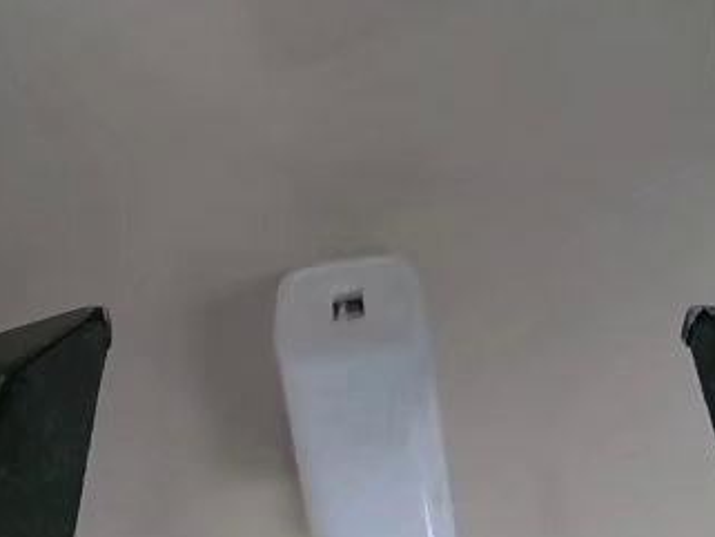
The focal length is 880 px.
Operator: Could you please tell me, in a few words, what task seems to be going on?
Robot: Reaching for a white object
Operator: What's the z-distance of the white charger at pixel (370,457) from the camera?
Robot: Around 134 mm.
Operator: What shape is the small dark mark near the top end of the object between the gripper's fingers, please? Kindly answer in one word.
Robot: Rectangular
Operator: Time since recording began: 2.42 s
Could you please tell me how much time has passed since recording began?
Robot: 2.42 seconds have passed since recording began.
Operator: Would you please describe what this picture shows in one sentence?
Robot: A long white object with rounded corners and a small dark mark near one end lies on a plain greyish surface, with a dark gripper finger at each side of the view.
